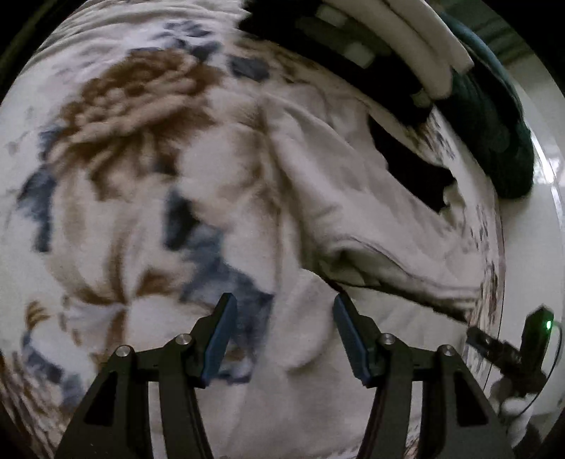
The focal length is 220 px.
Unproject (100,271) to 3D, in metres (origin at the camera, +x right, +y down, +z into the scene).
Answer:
(-0.100, 0.018, 0.086)

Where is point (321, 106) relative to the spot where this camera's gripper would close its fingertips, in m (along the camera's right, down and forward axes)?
(0.038, -0.169, 0.058)

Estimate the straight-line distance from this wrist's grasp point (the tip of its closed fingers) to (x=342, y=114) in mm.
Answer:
195

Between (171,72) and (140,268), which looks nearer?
(140,268)

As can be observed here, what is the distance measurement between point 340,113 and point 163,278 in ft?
0.730

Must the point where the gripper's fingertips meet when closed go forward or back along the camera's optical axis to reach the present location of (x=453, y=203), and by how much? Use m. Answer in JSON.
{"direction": "forward", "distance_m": 0.138}

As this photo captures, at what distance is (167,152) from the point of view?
120 mm

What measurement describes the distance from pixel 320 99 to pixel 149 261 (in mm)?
214

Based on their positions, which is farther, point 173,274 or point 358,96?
point 358,96

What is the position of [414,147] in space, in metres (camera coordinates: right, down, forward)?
(0.188, -0.132, 0.253)

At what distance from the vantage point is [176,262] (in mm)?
111

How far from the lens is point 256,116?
152 mm

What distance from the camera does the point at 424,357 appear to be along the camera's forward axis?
65 mm

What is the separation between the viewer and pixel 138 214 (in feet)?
0.340

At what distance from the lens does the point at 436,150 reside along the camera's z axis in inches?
11.09

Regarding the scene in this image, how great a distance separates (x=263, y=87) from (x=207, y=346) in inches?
7.92

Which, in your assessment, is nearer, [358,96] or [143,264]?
[143,264]

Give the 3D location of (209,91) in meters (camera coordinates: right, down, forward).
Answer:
(-0.060, -0.119, 0.137)

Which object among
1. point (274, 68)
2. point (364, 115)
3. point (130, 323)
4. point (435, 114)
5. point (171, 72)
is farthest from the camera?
point (435, 114)

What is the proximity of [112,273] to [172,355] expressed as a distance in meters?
0.065

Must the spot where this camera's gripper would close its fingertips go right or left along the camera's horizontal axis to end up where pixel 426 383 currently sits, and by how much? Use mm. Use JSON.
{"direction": "right", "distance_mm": 59}

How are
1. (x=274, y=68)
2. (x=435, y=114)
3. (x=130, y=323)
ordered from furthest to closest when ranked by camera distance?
(x=435, y=114) → (x=274, y=68) → (x=130, y=323)

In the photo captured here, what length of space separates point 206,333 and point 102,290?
69 millimetres

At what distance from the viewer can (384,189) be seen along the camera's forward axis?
0.189 m

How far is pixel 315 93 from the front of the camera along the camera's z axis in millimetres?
191

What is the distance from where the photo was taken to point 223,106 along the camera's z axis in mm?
140

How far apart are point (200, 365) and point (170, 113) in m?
0.155
